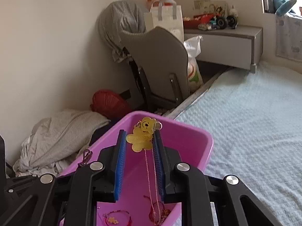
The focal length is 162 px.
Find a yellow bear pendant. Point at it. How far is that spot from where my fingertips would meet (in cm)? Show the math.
Where the fingertips would meet: pixel (140, 143), depth ~ 12.9 cm
Yellow bear pendant: pixel (141, 139), depth ~ 11.9 cm
Forward = object depth - fingertip depth = 11.9 - 12.9 = -1.0 cm
Right of the fingertips ~ 0.1 cm
Down from the fingertips ~ -0.6 cm
Distance = sqrt(forward**2 + right**2 + down**2) = sqrt((-1.0)**2 + 0.1**2 + (-0.6)**2) = 1.2 cm
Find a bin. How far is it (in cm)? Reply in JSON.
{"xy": [193, 140], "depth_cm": 38.0}
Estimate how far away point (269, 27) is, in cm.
80.2
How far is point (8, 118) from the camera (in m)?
0.884
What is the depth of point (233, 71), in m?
0.903
